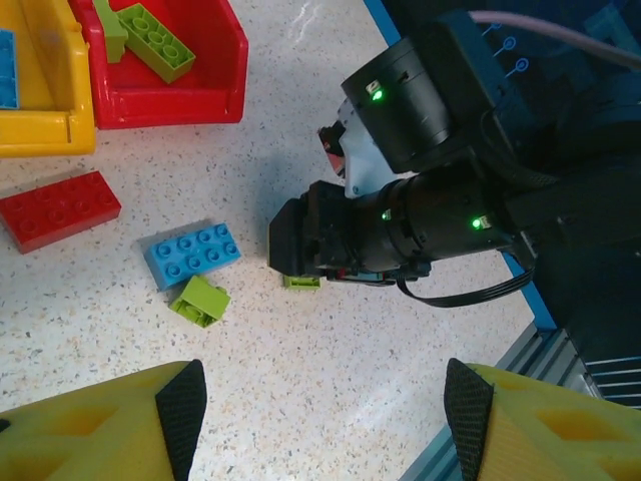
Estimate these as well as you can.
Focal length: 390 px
- The blue brick at pixel (203, 251) would vanish from the frame earliest under a pan in which direction, left or right?
- Right
- If this photo were rotated 90 degrees clockwise, would the long red studded plastic brick at pixel (47, 214) be above or below the blue brick at pixel (203, 251)?
- Above
- If the right half of the photo were blacked out, could you still see the long red studded plastic brick at pixel (47, 214)?
- Yes
